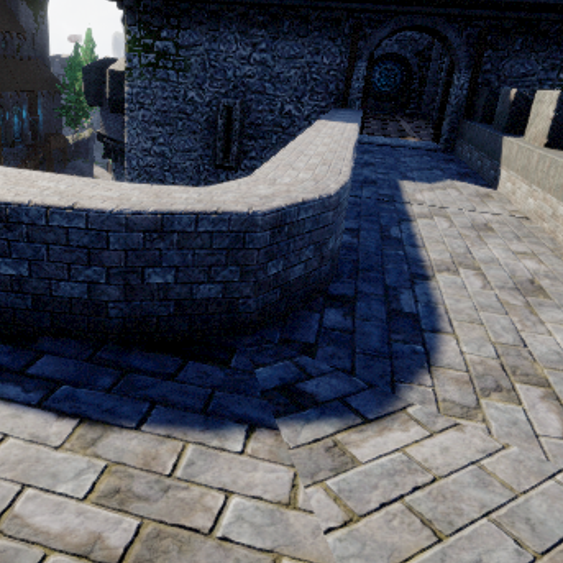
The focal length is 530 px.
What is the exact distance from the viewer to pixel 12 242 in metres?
3.49

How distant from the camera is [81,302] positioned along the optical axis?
368cm

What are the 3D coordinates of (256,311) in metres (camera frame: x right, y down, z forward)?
(-0.21, 0.23, 4.13)

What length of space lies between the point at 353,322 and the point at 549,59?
15.6 m

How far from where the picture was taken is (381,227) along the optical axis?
7.80 m

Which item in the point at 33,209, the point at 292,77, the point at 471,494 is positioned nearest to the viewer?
the point at 471,494

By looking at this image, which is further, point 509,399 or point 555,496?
point 509,399

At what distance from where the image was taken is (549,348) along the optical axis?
15.1 feet

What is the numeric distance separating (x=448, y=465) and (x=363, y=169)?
33.4ft

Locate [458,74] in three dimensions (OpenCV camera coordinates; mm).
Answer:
(5421, -6468, 16835)

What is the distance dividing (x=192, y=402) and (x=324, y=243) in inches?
82.7

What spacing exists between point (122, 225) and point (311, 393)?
1.70 metres

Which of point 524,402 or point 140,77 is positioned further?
point 140,77

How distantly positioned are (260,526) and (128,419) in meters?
1.03

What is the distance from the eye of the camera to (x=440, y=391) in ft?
12.5

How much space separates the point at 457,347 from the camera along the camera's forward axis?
4.44 meters

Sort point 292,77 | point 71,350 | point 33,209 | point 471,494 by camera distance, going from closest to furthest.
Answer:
point 471,494, point 33,209, point 71,350, point 292,77

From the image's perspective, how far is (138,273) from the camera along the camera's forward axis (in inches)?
144

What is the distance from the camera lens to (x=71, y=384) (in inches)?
128

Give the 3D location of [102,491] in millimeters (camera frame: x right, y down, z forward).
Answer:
(-885, 1026, 2525)

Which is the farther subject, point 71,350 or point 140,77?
point 140,77

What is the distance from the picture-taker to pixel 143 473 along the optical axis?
8.77 feet

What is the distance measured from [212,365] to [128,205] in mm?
1262
